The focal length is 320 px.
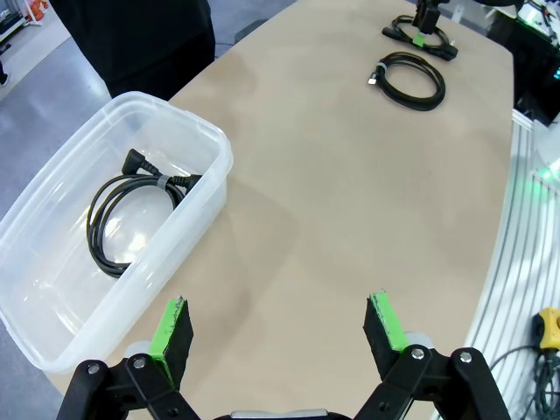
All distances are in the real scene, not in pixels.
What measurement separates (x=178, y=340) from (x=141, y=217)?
1.123 ft

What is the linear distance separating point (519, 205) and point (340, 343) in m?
0.580

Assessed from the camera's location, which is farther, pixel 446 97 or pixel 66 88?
pixel 66 88

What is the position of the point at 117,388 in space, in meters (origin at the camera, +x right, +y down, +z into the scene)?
(-0.051, 0.055, 0.081)

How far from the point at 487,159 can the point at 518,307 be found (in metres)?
0.310

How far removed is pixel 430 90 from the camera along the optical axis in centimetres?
54.5

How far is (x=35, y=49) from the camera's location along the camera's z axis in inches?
74.54

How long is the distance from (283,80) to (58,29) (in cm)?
285.4

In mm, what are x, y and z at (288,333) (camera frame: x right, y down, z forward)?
(10, 139, 355)

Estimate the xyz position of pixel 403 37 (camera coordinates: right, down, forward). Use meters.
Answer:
(0.287, -0.412, 0.613)

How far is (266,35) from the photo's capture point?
622 millimetres

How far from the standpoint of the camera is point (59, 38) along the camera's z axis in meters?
2.069

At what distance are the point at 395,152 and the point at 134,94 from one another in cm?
39.8

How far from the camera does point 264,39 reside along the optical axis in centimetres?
61.2

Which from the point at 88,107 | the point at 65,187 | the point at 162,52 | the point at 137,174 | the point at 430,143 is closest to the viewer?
the point at 65,187

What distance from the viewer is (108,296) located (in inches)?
10.30

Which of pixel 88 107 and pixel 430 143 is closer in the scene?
pixel 430 143

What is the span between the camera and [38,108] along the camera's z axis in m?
1.775

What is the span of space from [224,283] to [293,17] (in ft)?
2.087

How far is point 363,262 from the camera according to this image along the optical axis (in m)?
0.393

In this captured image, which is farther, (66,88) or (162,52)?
(66,88)

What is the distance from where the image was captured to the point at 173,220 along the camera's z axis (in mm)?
298

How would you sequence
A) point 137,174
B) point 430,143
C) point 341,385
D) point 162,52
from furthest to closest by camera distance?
point 162,52, point 430,143, point 137,174, point 341,385
